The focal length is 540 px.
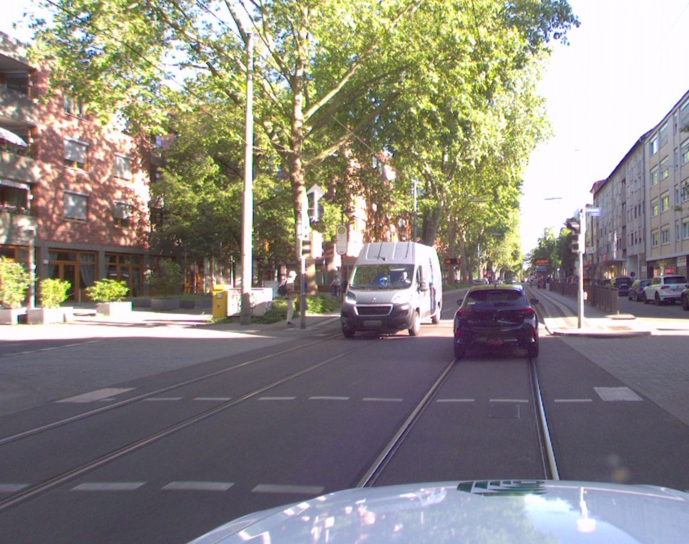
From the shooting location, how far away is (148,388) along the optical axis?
9002 mm

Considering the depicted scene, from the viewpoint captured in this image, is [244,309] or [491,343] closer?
[491,343]

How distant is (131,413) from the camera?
7.23 m

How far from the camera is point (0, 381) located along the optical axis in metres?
10.6

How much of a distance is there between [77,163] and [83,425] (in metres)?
33.5

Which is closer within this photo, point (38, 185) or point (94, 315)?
point (94, 315)

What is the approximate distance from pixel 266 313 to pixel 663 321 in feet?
46.1

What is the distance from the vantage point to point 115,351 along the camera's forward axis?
14.0 meters

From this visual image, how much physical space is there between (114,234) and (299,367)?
106 feet

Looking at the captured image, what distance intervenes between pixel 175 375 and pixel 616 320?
13.0 m

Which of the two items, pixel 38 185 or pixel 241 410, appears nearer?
pixel 241 410

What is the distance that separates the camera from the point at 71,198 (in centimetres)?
3641

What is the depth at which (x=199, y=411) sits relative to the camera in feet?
23.4

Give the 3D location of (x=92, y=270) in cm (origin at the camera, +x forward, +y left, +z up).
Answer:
(4656, 1748, 8)

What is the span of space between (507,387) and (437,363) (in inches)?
99.8

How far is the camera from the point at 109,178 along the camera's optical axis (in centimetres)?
3909

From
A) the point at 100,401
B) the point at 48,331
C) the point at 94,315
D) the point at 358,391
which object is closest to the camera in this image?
the point at 358,391

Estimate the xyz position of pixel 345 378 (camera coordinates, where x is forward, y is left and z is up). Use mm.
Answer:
(8628, -109, -1629)

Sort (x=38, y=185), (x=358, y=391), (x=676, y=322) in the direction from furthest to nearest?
1. (x=38, y=185)
2. (x=676, y=322)
3. (x=358, y=391)

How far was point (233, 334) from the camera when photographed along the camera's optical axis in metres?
16.8

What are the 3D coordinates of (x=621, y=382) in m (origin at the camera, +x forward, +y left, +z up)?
(7.02, -3.97, -1.59)

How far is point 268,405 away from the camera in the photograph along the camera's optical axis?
710cm

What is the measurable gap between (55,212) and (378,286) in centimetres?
2592
